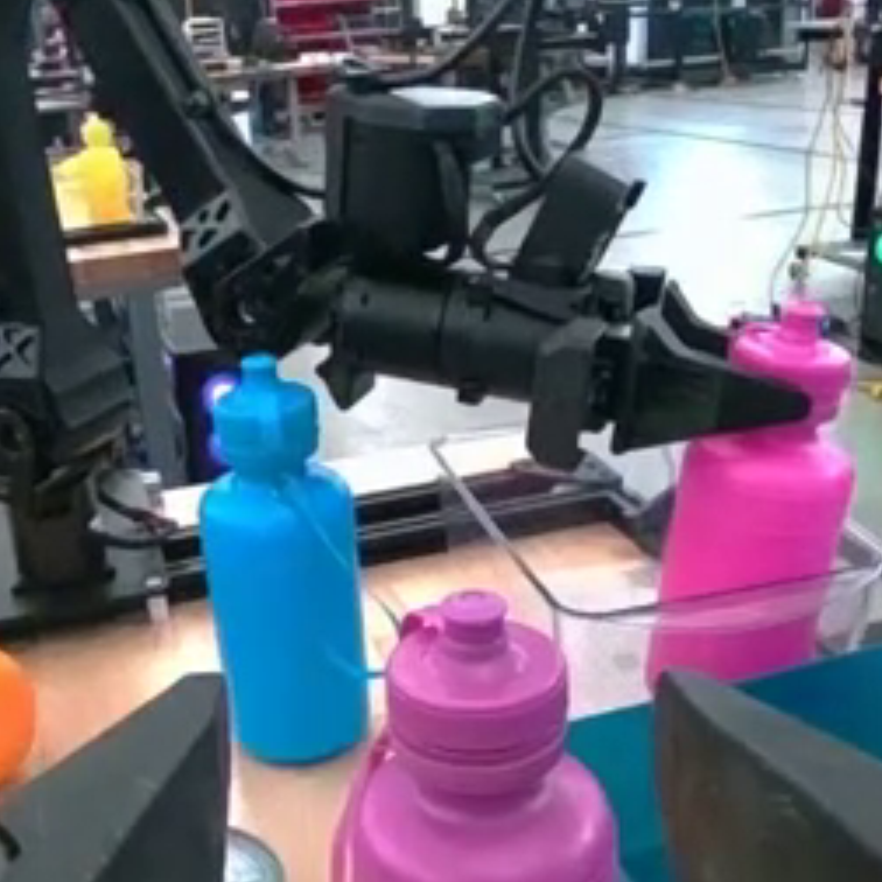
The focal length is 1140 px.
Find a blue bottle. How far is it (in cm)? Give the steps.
Location: (278, 502)
Endpoints: (265, 357), (294, 762)
Span in pixels = √((294 - 265)² + (762 - 357)²) = 406 px
Actual span ≈ 19.5 cm
Depth = focal length · actual span / span in pixels = 1140 · 19.5 / 406 = 54.8 cm
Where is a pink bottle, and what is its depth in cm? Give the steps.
Location: (761, 509)
Endpoints: (679, 480), (846, 517)
Span in pixels = √((846 - 679)² + (517 - 480)²) = 171 px
Actual span ≈ 7.2 cm
Depth = focal length · actual span / span in pixels = 1140 · 7.2 / 171 = 48.0 cm
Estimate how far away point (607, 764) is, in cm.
46.3
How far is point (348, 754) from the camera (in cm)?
56.3
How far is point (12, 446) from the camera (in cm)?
66.2
